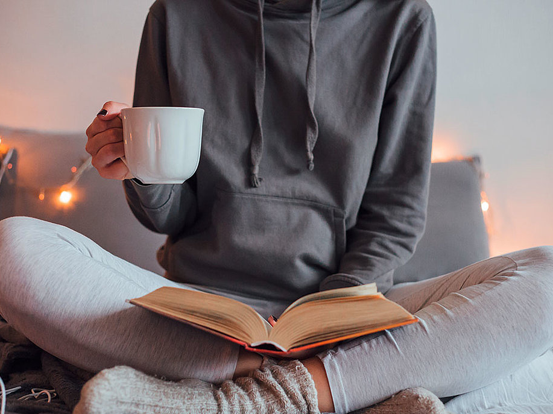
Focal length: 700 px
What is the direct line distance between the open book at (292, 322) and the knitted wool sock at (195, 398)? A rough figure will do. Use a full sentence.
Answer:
Measured point to point, the open book at (292, 322) and the knitted wool sock at (195, 398) are 12 cm apart.
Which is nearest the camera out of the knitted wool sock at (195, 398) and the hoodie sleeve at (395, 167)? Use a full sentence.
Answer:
Of the hoodie sleeve at (395, 167) and the knitted wool sock at (195, 398), the one nearer the lens is the knitted wool sock.
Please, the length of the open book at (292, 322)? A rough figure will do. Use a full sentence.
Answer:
Measured along its longest side, the open book at (292, 322) is about 28 cm.
